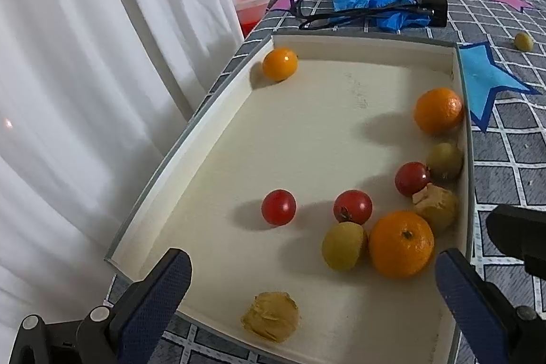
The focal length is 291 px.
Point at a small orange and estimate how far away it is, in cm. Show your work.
Location: (279, 63)
Edge pixels: (262, 73), (297, 55)
Size in the image = sqrt((297 - 262)**2 + (73 - 55)**2) = 39 px
Real size ~ 4.0 cm
Distance from the camera = focal length * real size / size in the image = 291 * 4.0 / 39 = 29.8 cm
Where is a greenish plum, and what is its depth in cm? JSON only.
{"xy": [343, 245], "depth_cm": 14.8}
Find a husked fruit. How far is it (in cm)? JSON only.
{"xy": [437, 208], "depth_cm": 15.1}
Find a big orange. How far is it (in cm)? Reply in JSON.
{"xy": [401, 244], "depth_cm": 13.6}
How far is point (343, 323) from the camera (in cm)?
14.1
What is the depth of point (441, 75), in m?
0.26
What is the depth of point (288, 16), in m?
0.40
